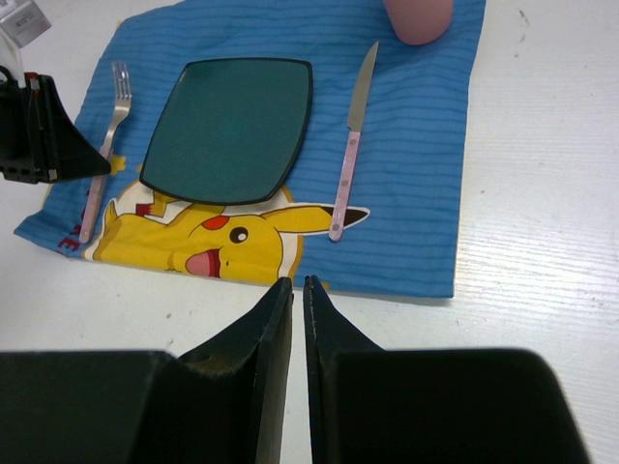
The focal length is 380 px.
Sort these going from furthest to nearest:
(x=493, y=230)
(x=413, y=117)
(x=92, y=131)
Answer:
(x=92, y=131) → (x=413, y=117) → (x=493, y=230)

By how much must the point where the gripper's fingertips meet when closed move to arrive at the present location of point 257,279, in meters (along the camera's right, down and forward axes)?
(-0.045, 0.023, 0.212)

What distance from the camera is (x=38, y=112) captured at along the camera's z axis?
0.34 metres

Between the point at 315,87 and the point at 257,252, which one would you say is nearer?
the point at 257,252

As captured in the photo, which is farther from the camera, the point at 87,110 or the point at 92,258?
the point at 87,110

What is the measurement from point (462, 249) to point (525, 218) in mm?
59

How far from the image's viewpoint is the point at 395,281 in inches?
12.76

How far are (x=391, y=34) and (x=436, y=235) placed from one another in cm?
23.9

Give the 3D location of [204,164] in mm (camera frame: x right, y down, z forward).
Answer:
(-116, -76, 414)

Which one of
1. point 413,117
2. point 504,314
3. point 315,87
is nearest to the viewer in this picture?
point 504,314

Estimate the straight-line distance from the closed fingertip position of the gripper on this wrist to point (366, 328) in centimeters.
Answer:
19.7

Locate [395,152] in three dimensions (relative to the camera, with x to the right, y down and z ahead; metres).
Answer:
(0.080, -0.079, 0.367)

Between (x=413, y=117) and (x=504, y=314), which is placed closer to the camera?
(x=504, y=314)

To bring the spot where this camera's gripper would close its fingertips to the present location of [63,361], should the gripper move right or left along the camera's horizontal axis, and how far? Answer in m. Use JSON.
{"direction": "left", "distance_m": 0.017}

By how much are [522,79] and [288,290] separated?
36.1 cm

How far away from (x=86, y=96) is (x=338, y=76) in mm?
330

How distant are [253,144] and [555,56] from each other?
30.9 cm

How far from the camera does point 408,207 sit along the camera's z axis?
0.35 metres

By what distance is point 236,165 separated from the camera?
0.40m

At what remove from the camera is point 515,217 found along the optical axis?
1.069ft

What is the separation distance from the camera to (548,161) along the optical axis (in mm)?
333

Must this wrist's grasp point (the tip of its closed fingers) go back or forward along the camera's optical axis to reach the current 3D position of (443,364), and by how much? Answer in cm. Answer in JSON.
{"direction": "back", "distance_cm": 11.6}

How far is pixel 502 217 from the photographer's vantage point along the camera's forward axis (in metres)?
0.33

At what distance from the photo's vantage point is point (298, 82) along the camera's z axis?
0.41m

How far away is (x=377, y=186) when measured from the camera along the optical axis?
1.186 feet

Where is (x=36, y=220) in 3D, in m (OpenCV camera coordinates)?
(-0.323, -0.016, 0.443)

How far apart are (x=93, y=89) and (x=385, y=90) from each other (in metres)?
0.37
